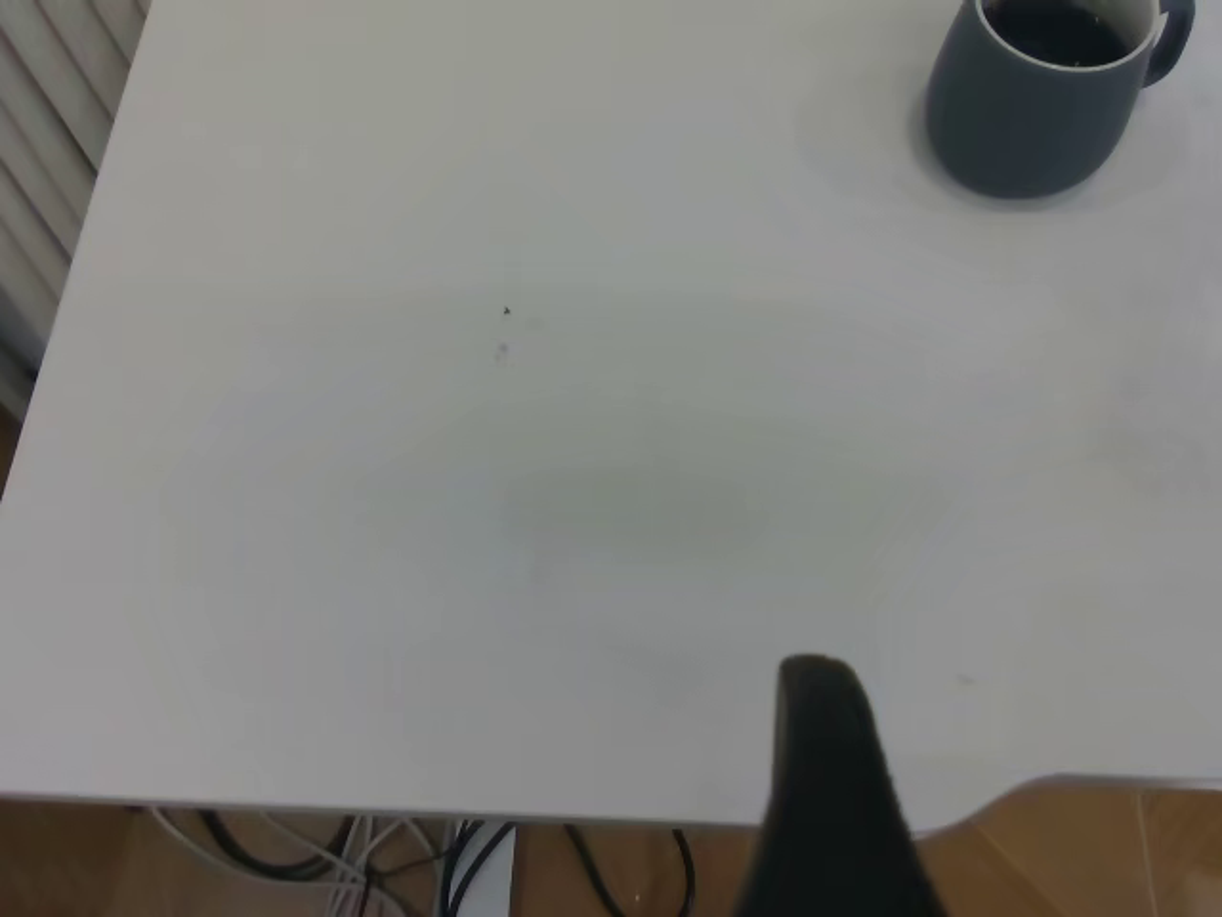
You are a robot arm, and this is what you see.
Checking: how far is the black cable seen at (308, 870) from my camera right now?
144.9cm
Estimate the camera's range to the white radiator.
76.8cm
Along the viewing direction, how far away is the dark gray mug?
52.9cm
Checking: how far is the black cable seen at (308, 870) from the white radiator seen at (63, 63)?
101.7cm
